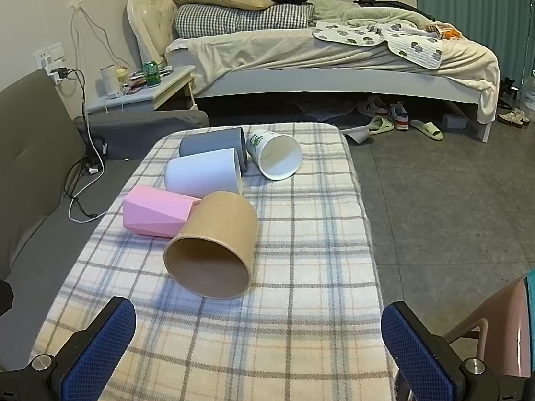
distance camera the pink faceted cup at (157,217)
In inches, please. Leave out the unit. 13.7
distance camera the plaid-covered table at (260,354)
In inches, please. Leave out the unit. 9.9
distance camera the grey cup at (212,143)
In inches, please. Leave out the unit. 17.3
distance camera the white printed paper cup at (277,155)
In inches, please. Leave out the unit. 17.6
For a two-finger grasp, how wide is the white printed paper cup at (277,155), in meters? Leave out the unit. 0.087
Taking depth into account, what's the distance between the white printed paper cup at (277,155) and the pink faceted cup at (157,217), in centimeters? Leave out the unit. 20.5
